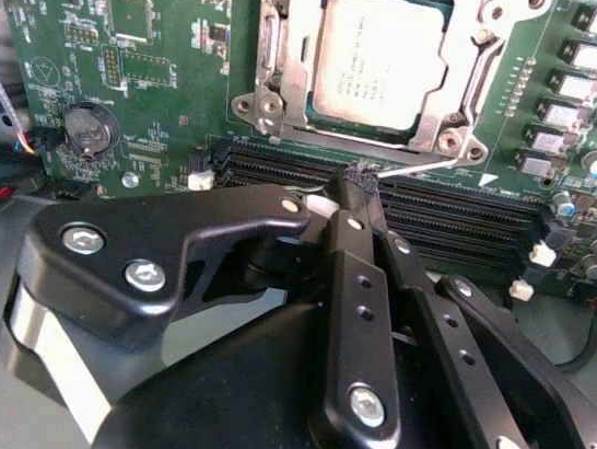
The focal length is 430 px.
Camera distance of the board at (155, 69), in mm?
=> 172
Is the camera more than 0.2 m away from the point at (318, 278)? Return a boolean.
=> false
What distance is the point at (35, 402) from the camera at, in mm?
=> 136
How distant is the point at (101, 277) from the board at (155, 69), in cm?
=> 12.6
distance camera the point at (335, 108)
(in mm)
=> 159
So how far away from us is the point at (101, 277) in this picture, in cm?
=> 6.9
